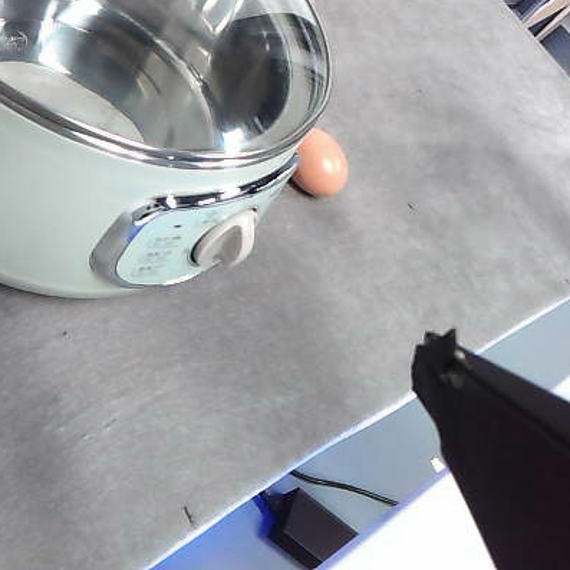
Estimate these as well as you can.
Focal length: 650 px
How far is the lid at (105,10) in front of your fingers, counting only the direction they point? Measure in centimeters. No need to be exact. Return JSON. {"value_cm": 31}
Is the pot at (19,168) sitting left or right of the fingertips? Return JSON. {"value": "left"}
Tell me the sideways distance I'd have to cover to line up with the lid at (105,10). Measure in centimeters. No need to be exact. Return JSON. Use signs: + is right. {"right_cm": -6}
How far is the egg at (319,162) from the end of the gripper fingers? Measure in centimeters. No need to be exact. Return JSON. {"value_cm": 39}
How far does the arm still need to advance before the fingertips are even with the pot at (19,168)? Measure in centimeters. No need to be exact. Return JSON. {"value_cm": 14}
